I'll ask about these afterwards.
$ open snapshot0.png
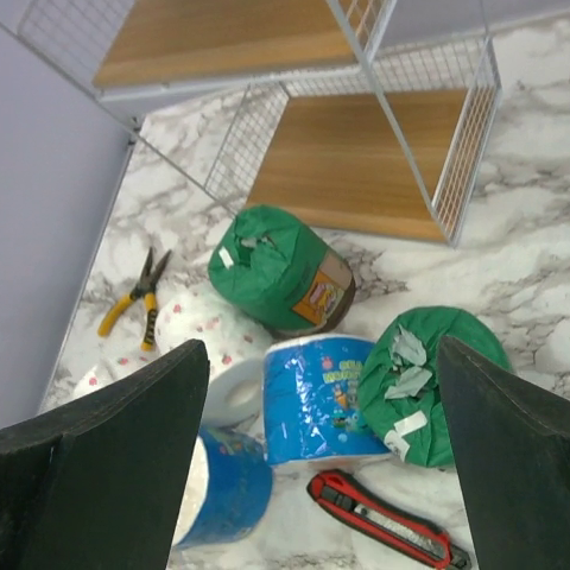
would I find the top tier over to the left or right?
left
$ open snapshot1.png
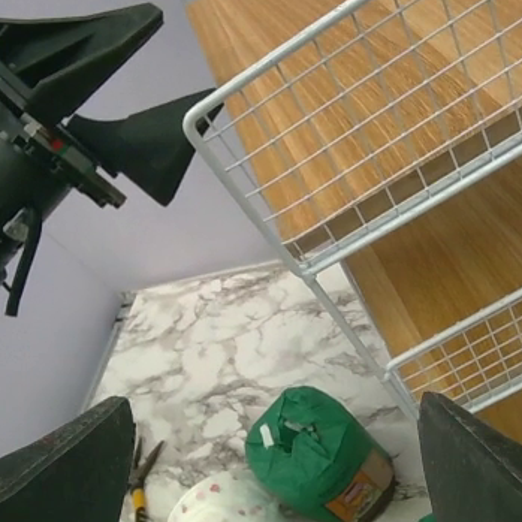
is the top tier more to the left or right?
right
